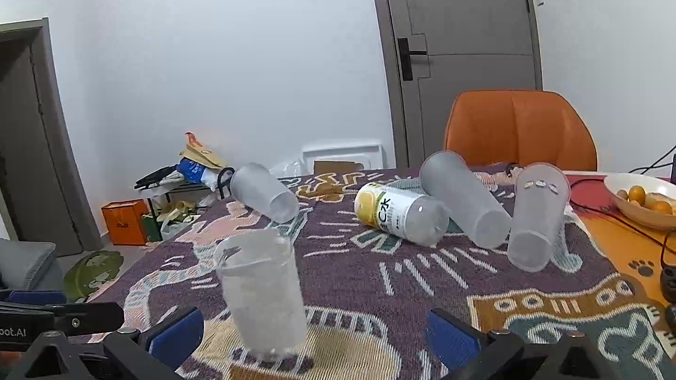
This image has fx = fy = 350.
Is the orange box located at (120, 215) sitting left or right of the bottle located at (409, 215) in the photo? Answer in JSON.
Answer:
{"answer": "left"}
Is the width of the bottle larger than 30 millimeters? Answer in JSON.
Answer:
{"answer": true}
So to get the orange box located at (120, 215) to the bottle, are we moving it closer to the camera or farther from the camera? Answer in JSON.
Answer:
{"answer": "closer"}
